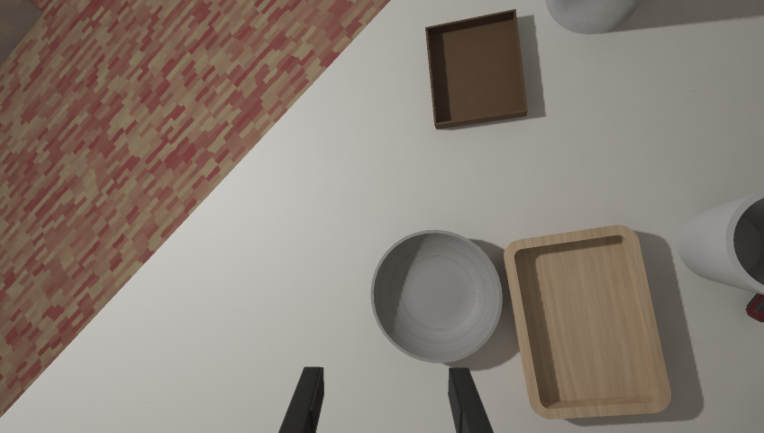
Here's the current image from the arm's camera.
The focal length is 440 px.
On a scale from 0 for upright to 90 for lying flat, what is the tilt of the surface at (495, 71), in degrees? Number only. 90
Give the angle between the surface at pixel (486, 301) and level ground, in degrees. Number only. 45
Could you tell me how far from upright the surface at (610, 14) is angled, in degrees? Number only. 0
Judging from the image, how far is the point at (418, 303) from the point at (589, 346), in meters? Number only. 0.163
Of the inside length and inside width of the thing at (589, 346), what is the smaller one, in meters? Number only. 0.097
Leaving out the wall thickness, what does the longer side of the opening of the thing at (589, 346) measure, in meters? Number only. 0.143
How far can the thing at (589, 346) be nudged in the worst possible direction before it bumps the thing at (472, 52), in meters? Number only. 0.121
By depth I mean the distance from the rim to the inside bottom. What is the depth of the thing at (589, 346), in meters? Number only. 0.019
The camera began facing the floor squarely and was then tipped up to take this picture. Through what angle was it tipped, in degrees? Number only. 14
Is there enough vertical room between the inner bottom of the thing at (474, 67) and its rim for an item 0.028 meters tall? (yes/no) No.
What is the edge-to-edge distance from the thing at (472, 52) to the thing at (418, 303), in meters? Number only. 0.108
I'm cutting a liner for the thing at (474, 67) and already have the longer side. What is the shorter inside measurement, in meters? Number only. 0.087
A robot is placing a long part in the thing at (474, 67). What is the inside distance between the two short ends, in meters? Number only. 0.100
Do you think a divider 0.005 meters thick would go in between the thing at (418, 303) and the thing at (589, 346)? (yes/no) Yes.
